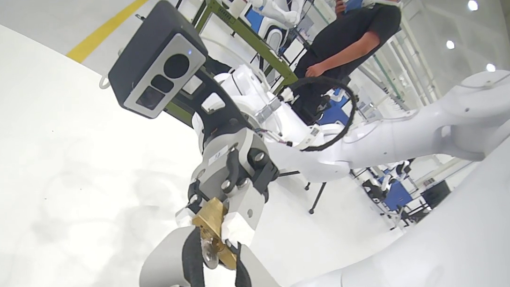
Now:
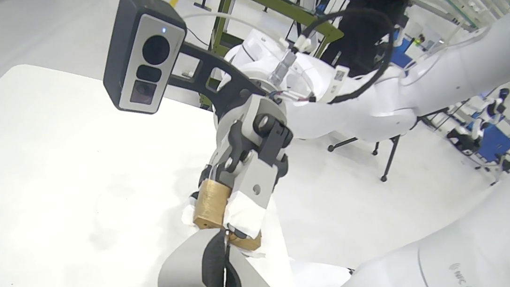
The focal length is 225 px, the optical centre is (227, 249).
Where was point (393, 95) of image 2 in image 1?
[336, 148]
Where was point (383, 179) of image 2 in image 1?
[311, 212]
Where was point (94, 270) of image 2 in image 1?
[35, 264]
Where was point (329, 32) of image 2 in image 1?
[287, 75]
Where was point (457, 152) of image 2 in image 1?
[368, 199]
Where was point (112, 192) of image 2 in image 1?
[65, 179]
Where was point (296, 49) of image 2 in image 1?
[282, 99]
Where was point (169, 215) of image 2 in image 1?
[126, 215]
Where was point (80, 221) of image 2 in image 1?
[23, 205]
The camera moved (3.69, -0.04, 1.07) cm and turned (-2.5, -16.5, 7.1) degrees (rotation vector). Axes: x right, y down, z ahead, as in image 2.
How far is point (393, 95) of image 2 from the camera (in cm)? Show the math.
In image 1: (336, 148)
Lens distortion: too large to triangulate
Depth ~ 37.1 cm
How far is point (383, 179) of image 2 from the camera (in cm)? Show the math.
In image 1: (311, 212)
Lens distortion: too large to triangulate
Depth ~ 230.6 cm
